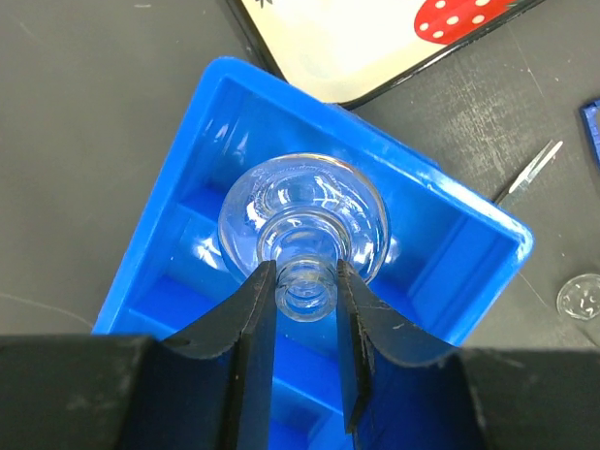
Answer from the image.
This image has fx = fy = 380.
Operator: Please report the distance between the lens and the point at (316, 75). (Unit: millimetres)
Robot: 258 millimetres.
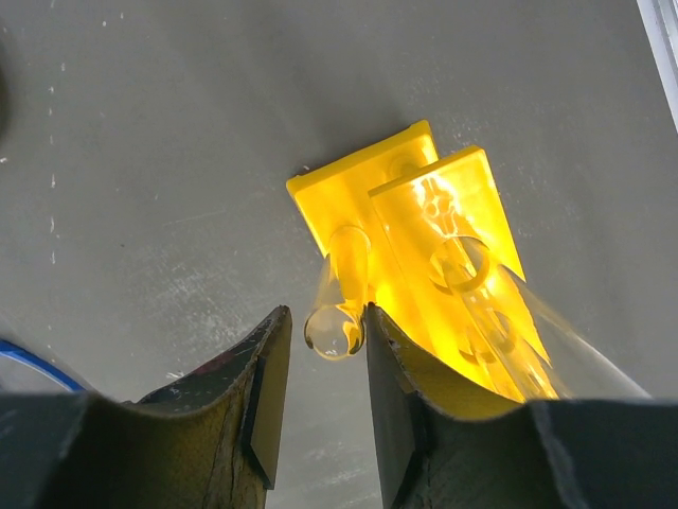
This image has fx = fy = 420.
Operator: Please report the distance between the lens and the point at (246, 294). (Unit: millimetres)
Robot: 255 millimetres.
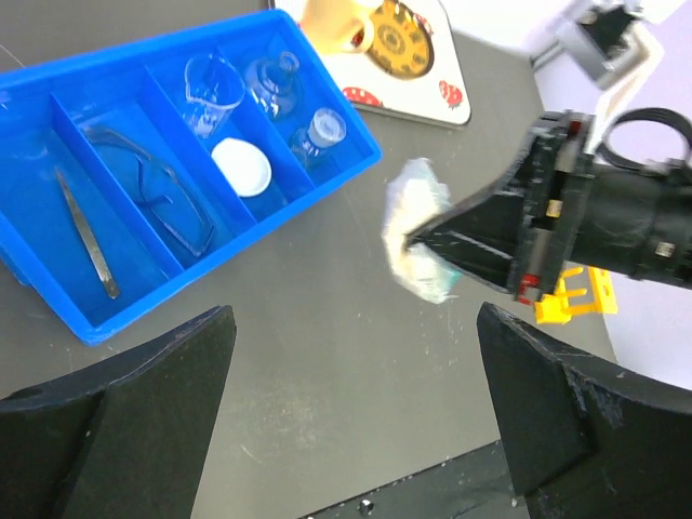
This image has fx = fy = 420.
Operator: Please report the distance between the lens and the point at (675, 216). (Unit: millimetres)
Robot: 201 millimetres.
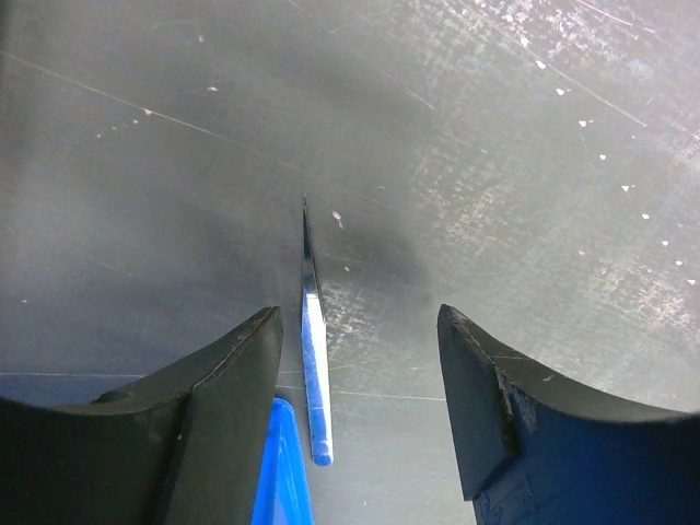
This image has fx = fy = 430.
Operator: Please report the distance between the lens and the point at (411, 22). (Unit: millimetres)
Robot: 122 millimetres.
